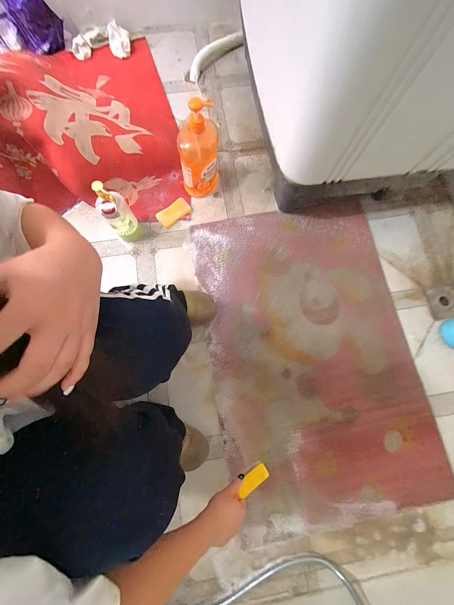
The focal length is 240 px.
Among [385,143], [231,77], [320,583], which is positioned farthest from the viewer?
[231,77]

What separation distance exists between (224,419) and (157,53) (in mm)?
1357

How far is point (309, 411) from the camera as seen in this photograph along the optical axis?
647 mm

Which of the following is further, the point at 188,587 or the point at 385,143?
the point at 188,587

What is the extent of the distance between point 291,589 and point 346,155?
1019 mm

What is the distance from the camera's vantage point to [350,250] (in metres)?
0.76

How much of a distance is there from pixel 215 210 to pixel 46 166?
20.41 inches

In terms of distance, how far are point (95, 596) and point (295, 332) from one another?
0.61 meters

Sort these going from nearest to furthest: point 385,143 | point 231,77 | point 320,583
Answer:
1. point 385,143
2. point 320,583
3. point 231,77

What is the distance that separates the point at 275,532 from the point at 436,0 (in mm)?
992

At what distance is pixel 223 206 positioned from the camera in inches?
31.08

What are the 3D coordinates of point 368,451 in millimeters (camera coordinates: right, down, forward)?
(376, 397, 634)

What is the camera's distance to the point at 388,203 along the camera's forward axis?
808 millimetres

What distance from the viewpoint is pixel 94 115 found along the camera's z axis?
0.69 metres

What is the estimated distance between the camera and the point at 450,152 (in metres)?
0.55

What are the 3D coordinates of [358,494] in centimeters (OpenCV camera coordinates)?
(33.7, 49.4, 61.3)

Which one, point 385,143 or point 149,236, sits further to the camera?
point 149,236

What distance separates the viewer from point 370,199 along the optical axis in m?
0.78

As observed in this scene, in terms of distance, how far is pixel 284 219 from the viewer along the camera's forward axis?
30.54 inches

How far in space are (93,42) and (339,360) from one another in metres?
1.43

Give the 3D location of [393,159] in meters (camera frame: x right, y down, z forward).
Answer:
(0.382, -0.327, 0.547)

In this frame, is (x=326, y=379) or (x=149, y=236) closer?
(x=326, y=379)

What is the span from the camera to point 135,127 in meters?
0.77
